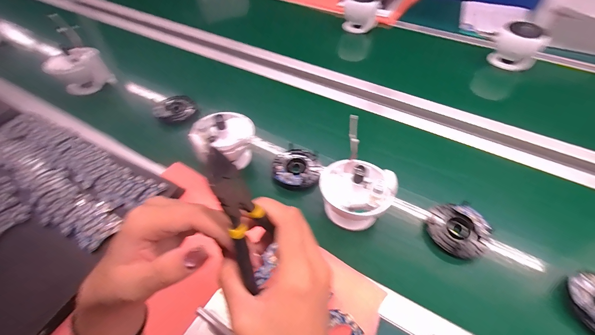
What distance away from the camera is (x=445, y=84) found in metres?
0.998

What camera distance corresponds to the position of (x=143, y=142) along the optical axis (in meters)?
1.254

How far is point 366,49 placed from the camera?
3.382 feet

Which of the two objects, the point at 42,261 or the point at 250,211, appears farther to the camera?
the point at 42,261

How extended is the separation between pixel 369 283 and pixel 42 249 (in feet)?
1.793

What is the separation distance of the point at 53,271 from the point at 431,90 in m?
1.184

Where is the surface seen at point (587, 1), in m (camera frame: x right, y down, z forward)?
(0.933, -0.533, 0.878)

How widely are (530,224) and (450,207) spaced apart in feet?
1.930

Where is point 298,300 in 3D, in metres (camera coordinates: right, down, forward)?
(0.001, 0.086, 0.177)

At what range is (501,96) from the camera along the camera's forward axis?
0.911 metres

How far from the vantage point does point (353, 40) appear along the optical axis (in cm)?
101.9

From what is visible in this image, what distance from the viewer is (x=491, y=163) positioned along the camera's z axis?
0.945m

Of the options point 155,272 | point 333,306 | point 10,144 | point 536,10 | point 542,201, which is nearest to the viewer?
point 155,272

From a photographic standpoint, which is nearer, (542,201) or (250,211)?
(250,211)

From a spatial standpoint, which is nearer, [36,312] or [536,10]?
[36,312]

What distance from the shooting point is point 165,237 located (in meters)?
0.189

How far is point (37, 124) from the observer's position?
24.06 inches

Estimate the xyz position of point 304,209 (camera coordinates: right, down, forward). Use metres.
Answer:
(0.015, 0.086, 0.562)

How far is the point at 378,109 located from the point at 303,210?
670mm

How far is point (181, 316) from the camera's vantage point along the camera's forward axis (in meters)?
0.397

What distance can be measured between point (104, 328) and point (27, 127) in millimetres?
598

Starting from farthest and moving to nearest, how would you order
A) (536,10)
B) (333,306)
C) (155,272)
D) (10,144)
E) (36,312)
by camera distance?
(536,10)
(10,144)
(36,312)
(333,306)
(155,272)

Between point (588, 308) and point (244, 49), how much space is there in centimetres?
101.5
